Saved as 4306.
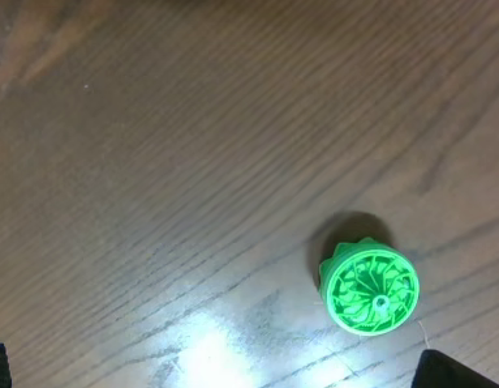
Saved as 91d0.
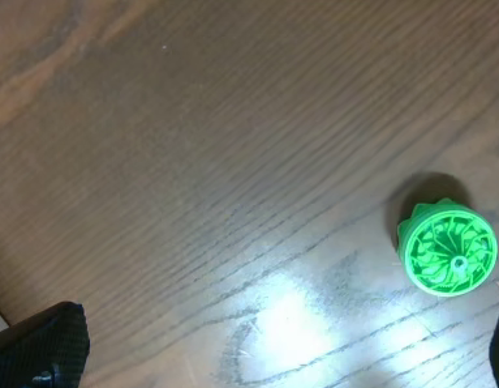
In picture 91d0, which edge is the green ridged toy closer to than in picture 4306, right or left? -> right
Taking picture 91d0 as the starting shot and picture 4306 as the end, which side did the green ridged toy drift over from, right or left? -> right
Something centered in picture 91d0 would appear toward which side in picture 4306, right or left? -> left
